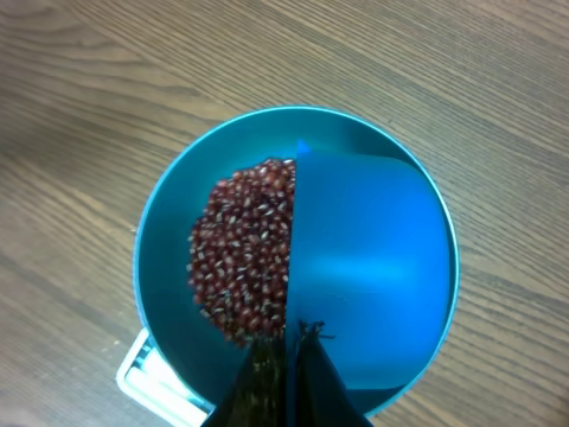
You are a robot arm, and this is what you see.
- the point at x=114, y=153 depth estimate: 31.2 centimeters
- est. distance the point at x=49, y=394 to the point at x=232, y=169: 23.2 centimeters
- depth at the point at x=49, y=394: 30.1 centimeters
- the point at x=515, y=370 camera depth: 28.4 centimeters
